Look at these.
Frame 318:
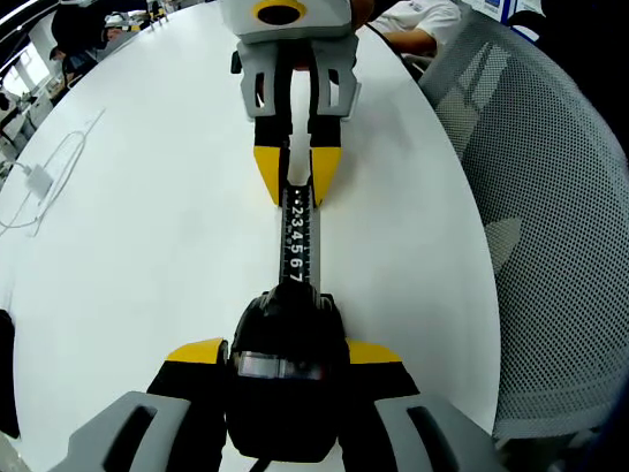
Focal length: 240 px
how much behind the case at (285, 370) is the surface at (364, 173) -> approximately 140 millimetres
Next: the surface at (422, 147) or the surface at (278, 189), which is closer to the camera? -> the surface at (278, 189)
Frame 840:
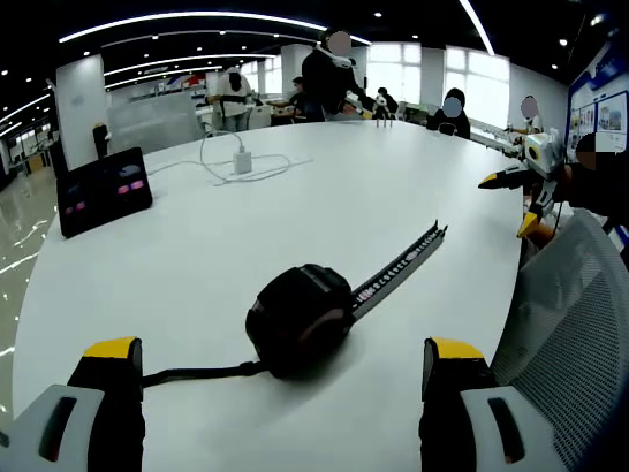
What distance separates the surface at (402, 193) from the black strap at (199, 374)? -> approximately 508 millimetres
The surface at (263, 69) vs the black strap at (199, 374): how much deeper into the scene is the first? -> approximately 5164 millimetres
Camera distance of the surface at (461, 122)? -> approximately 1537 millimetres
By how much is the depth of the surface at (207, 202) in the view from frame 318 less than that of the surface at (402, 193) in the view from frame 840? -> 319 millimetres
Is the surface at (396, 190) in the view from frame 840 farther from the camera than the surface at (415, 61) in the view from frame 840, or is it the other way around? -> the surface at (415, 61) in the view from frame 840
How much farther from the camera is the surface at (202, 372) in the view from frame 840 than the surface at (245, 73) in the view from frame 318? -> 23 millimetres
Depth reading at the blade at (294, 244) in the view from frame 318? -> approximately 179 millimetres
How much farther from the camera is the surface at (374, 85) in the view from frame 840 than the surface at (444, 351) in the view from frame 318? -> 5385 millimetres
